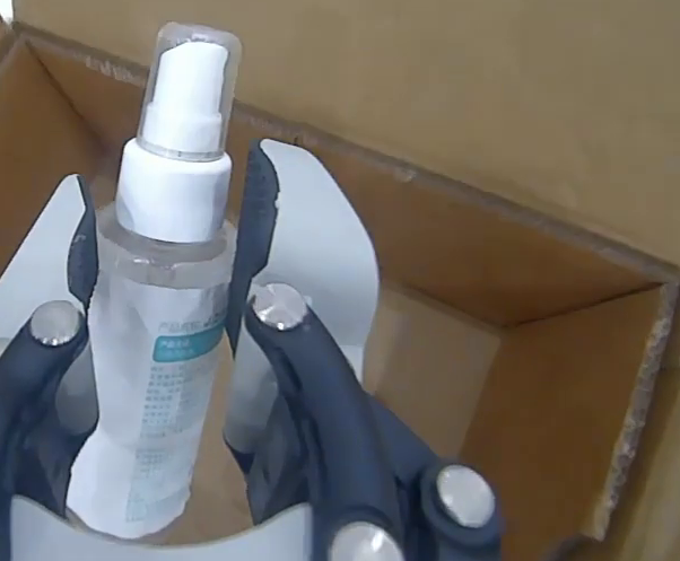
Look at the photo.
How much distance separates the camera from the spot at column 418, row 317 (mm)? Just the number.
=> 359
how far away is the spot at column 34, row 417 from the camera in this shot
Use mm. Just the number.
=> 72
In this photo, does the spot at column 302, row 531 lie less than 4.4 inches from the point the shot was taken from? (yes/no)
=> yes
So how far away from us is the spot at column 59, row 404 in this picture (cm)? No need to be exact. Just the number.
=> 8
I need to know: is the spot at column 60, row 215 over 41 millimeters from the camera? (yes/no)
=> yes
